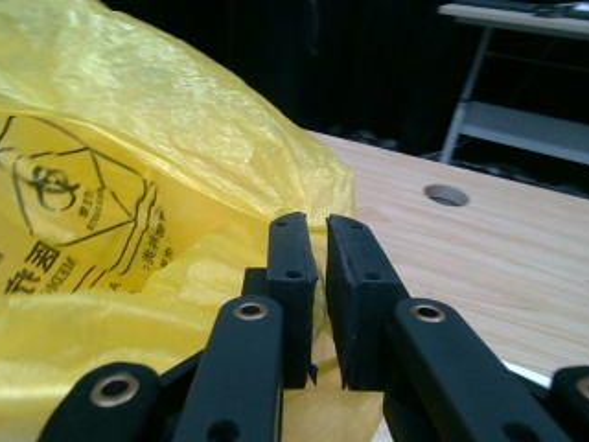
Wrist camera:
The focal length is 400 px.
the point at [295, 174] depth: 16.4 cm
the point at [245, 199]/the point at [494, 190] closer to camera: the point at [245, 199]
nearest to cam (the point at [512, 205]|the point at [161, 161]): the point at [161, 161]
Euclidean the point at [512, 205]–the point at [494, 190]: 3.1 cm
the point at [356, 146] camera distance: 55.2 cm
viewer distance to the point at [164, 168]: 16.6 cm
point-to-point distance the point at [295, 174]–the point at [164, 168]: 5.5 cm
